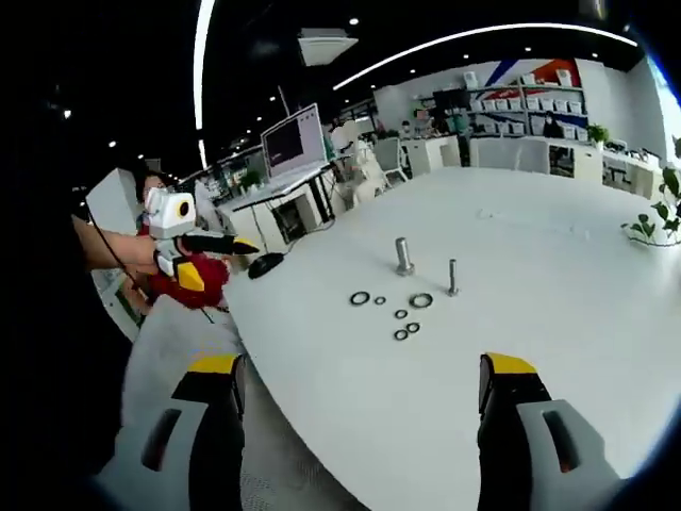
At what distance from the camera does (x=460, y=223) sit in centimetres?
50.8

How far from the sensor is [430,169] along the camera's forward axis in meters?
2.991

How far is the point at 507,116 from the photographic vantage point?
2.813m

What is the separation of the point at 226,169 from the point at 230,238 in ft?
15.522

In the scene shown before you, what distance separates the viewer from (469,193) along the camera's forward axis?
664mm

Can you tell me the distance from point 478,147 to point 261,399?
1.304 meters

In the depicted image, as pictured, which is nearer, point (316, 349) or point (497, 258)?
point (316, 349)

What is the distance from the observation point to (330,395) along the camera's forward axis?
238 millimetres

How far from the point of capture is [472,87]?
9.566ft

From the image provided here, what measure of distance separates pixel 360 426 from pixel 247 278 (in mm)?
509

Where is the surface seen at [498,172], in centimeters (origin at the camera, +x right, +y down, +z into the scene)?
(67.1, -39.1, 80.0)

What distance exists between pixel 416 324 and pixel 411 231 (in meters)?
0.300

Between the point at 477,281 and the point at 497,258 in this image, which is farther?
the point at 497,258

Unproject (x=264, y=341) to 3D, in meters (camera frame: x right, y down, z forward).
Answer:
(-0.145, 0.139, 0.352)

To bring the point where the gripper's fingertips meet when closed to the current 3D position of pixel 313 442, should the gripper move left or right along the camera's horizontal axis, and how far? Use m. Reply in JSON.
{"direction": "left", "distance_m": 0.043}

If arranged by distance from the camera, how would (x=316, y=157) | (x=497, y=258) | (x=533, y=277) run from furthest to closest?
(x=316, y=157) > (x=497, y=258) > (x=533, y=277)

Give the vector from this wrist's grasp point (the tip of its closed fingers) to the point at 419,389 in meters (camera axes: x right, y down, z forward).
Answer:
(0.075, 0.082, 0.088)

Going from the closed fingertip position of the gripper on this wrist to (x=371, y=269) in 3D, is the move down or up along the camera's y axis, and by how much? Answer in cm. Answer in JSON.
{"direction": "up", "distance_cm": 4.2}

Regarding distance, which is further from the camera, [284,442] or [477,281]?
[477,281]

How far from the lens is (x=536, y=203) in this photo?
1.566 feet

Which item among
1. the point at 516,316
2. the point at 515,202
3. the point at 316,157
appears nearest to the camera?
the point at 516,316

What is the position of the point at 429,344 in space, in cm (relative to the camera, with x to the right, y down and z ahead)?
(10.2, 10.7, 26.2)

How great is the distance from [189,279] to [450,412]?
31.4 centimetres

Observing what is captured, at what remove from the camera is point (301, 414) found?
0.221 m

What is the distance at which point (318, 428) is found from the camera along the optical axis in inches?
7.90

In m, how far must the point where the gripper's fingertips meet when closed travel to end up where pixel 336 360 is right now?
0.176

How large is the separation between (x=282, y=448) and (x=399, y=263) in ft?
1.134
